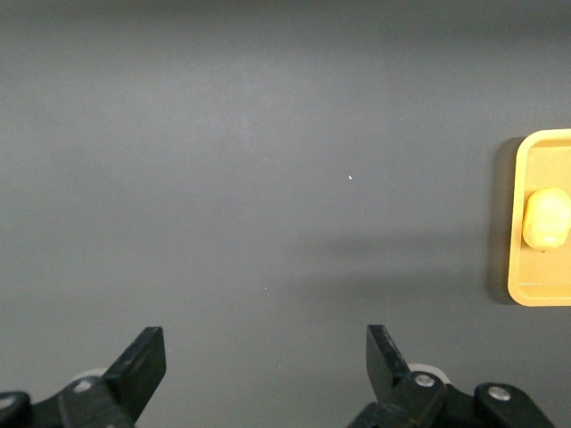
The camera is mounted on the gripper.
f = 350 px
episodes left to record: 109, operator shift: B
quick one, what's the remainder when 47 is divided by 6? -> The remainder is 5
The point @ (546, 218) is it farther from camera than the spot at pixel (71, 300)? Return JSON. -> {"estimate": false}
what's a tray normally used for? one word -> Holding
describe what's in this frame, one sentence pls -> A plain grey surface with a yellow tray holding a rounded yellow object at the right edge, and two black gripper fingers at the bottom.
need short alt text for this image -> Yellow tray beside a robot gripper on grey
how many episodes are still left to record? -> 109 episodes
